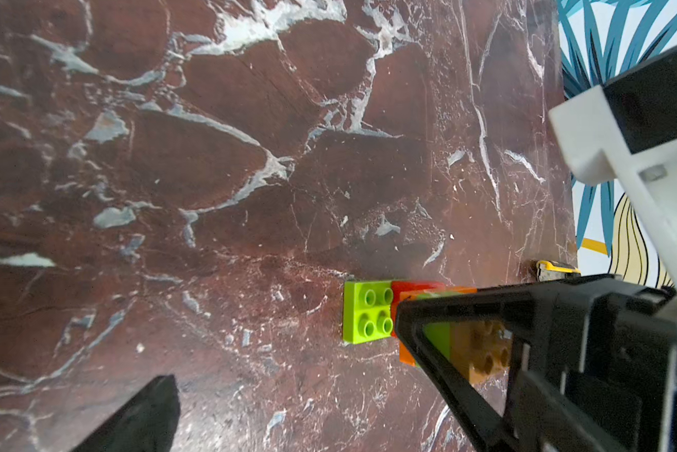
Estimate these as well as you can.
Input: left/right distance from the fingertips to the lime green square brick @ <368, 297>
Output: right 1.4 cm
Input: how far ahead of the gripper tips is the lime green square brick @ <368, 297> along its axis
Output: 9.5 cm
